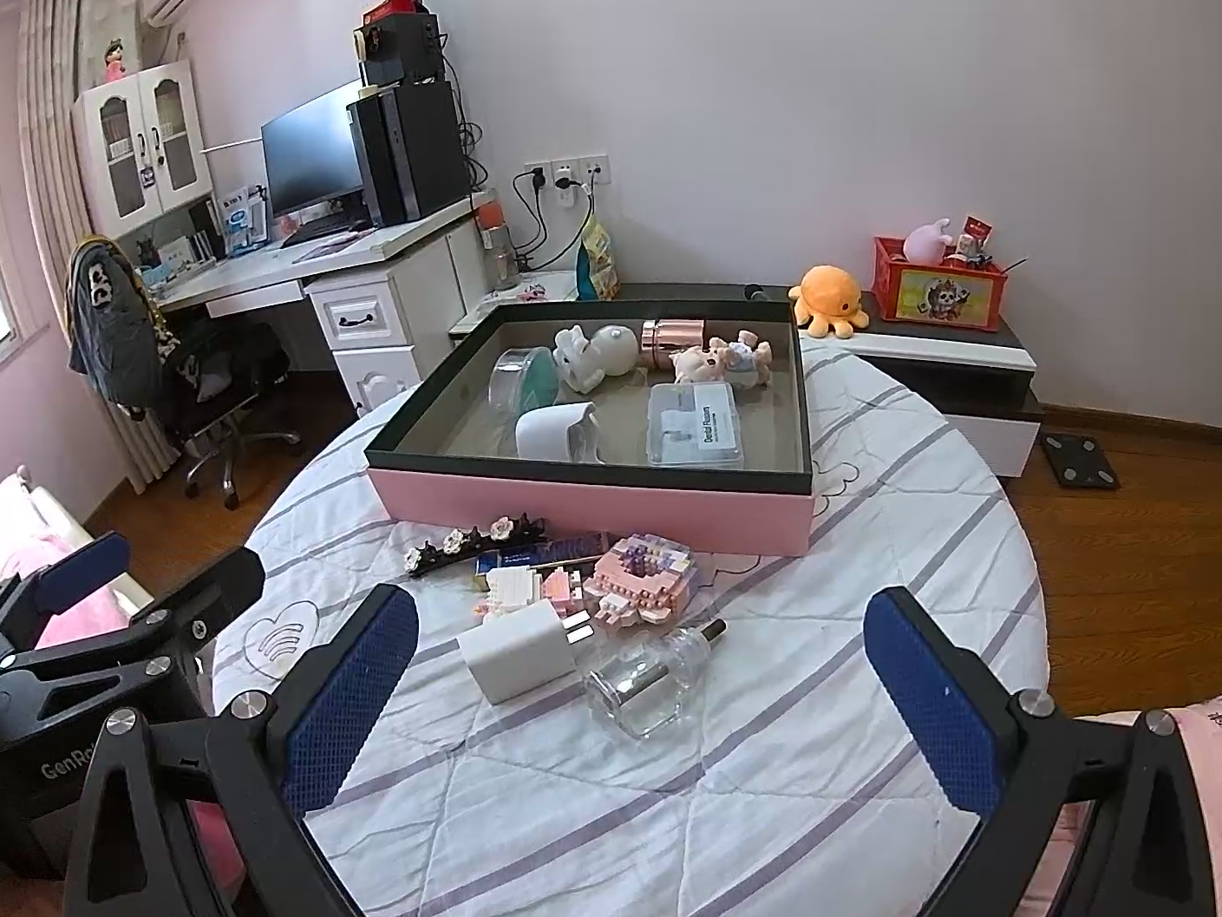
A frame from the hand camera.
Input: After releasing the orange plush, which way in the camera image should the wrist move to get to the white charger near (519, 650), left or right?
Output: left
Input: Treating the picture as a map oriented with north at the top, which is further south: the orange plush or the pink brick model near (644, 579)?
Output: the pink brick model
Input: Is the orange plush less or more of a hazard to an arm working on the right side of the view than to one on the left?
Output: more
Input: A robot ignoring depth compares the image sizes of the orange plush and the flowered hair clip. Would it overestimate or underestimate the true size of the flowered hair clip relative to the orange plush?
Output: overestimate
